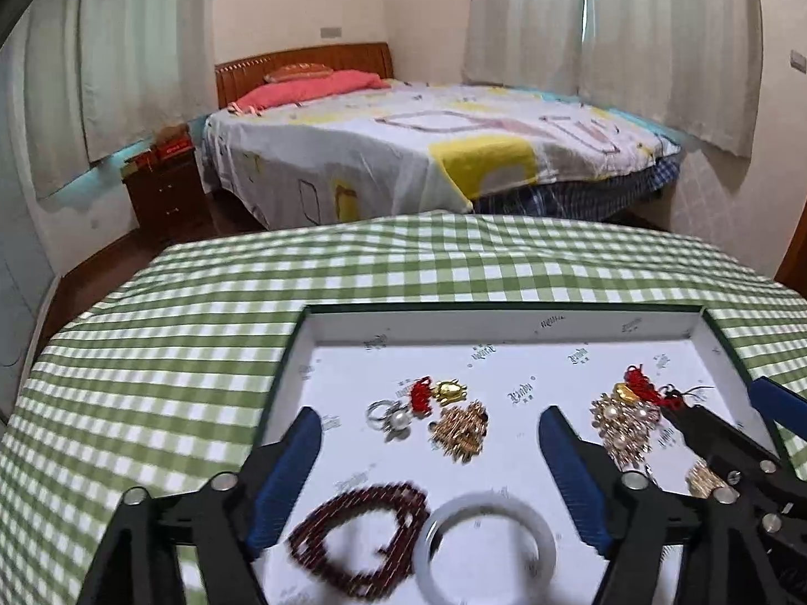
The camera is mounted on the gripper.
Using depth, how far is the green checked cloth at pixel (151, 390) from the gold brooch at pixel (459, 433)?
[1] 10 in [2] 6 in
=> [1]
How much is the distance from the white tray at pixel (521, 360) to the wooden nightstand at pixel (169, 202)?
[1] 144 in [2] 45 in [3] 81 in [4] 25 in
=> [3]
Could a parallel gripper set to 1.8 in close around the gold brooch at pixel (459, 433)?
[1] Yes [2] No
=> [1]
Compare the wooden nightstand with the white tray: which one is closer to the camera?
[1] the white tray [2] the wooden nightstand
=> [1]
